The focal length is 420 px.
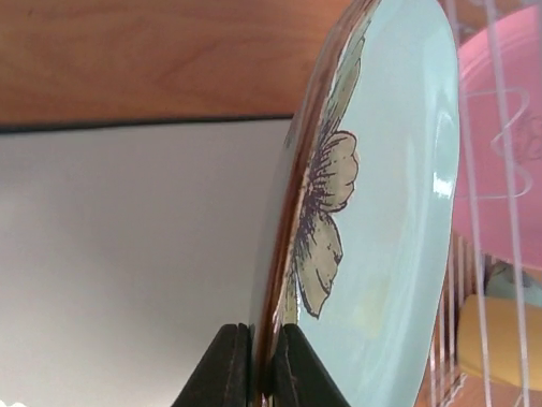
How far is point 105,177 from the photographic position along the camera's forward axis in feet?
0.541

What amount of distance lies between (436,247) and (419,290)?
25mm

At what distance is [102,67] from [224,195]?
82 mm

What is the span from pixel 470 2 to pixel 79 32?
51.7cm

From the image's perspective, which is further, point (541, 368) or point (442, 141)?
point (541, 368)

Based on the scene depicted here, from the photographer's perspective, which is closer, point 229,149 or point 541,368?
point 229,149

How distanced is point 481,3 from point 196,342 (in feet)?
1.859

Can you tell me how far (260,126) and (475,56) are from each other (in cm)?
20.9

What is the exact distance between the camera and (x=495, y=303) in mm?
414

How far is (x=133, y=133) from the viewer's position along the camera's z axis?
0.175 metres

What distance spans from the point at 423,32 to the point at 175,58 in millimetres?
107

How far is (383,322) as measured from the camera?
0.635ft

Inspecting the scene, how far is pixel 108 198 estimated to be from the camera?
0.543 feet

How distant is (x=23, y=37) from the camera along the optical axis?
14.3 cm

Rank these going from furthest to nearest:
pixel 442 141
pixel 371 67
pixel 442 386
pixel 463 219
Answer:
pixel 442 386 → pixel 463 219 → pixel 442 141 → pixel 371 67

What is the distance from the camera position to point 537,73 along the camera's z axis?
327 millimetres

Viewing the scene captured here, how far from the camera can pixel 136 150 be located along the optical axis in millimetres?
176

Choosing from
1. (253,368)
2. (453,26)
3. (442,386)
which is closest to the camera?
(253,368)

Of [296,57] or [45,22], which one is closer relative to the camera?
[45,22]

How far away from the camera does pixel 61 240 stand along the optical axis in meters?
0.150

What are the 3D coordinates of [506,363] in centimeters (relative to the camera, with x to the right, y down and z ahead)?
(21.2, 14.4, 38.8)

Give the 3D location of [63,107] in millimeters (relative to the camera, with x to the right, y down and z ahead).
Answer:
(-78, -36, 153)

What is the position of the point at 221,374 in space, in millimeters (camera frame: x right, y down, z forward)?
(-8, 28, 68)
